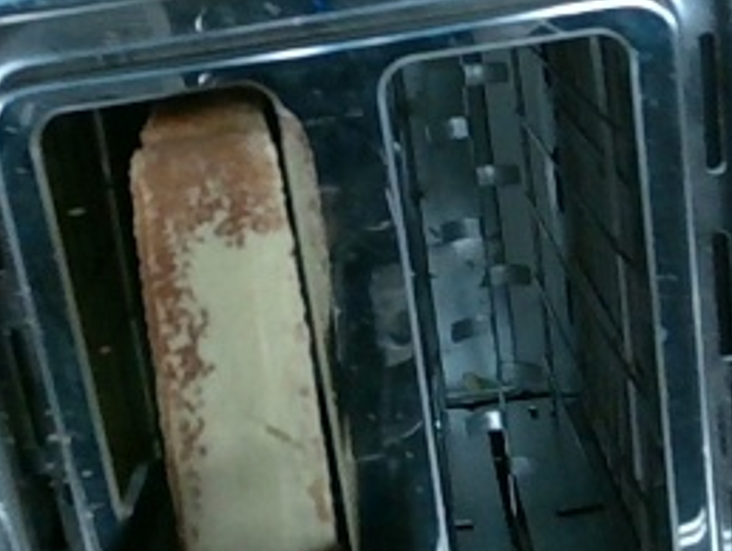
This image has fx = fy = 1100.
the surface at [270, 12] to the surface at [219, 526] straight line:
7.0 cm
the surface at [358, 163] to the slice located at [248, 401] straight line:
4.0 cm
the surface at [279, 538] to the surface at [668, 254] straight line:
7.3 cm
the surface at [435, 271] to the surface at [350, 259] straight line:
10.6 cm
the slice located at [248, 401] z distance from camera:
14.7 cm
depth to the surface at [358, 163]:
16.4 cm
